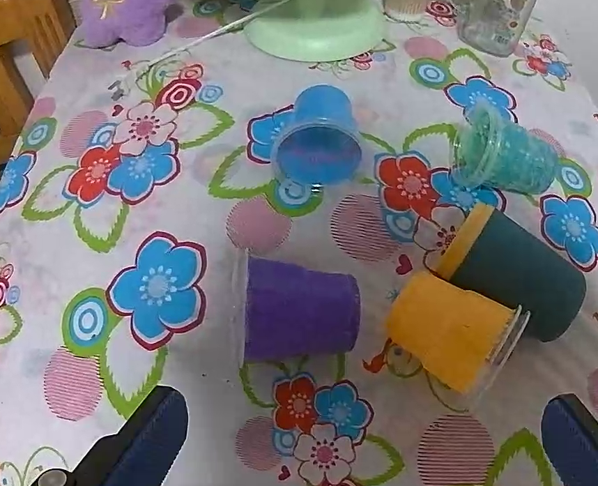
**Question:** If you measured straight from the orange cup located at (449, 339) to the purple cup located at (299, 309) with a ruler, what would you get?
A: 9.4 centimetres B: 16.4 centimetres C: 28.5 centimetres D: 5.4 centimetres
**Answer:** A

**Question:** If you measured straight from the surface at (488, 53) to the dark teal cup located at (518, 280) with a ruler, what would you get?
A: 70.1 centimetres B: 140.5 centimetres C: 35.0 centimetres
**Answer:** C

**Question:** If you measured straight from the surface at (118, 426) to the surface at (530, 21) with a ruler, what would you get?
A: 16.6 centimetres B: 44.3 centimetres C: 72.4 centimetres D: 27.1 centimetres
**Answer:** C

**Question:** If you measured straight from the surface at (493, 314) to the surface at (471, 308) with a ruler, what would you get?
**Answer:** 1.4 centimetres

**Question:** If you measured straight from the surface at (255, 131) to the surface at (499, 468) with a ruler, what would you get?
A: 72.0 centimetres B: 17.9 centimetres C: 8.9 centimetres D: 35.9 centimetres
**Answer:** D

